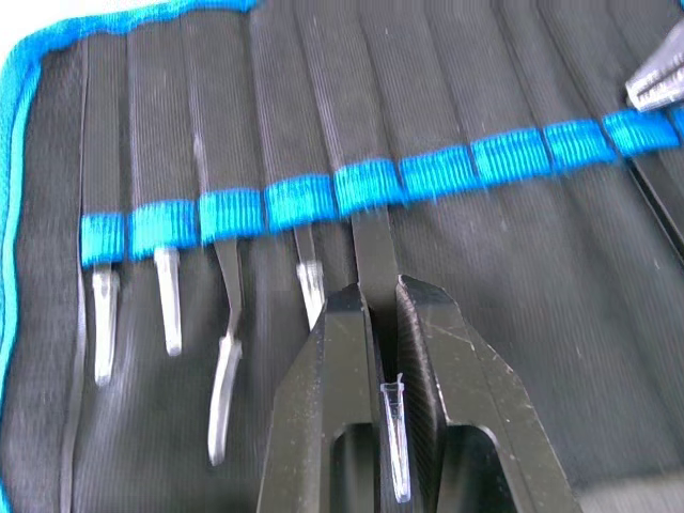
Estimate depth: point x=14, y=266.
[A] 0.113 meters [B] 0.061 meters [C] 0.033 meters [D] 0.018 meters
A
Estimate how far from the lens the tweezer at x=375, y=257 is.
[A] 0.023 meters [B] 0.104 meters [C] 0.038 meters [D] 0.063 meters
B
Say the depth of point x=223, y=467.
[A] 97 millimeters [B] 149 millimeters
A
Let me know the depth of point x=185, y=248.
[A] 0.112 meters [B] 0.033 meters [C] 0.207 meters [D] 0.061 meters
A
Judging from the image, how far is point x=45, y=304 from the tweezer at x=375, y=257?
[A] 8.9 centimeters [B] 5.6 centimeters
A
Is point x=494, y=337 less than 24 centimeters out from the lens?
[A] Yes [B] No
A
